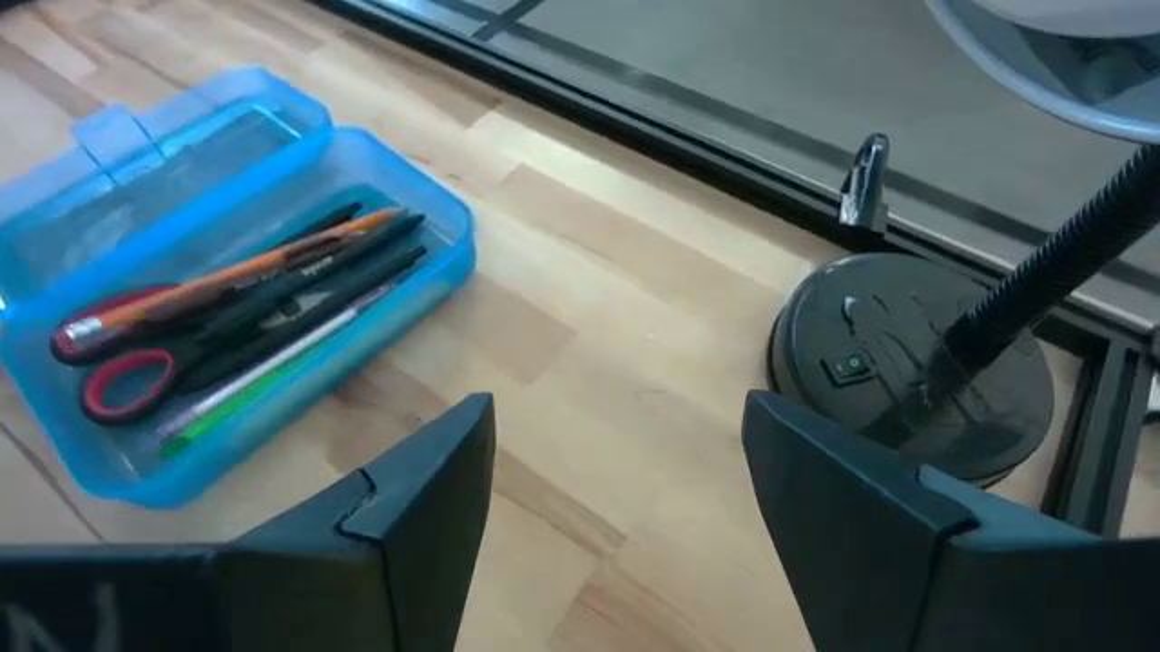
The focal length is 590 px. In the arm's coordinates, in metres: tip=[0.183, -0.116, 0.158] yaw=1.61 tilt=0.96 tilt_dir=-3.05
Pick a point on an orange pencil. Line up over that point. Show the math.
Orange pencil: at (151, 306)
Spot straight below the gripper: (631, 595)
Offset right in the image: about -0.235 m
Offset up in the image: about 0.126 m
Image right, in the arm's axes = (cos(yaw), sin(yaw)) = (cos(1.61), sin(1.61)) = (-0.039, 0.999)
Image up, in the arm's axes = (-sin(yaw), cos(yaw)) = (-0.999, -0.039)
Move = offset right * image right + offset up * image up = -0.235 * (-0.039, 0.999) + 0.126 * (-0.999, -0.039) = (-0.117, -0.240) m
Target = tip + move = (0.183, -0.116) + (-0.117, -0.240) = (0.066, -0.356) m
Length of the move = sqrt((-0.117)^2 + (-0.240)^2) = 0.267 m
Already lined up (within 0.02 m)? 0.267 >= 0.02, so no
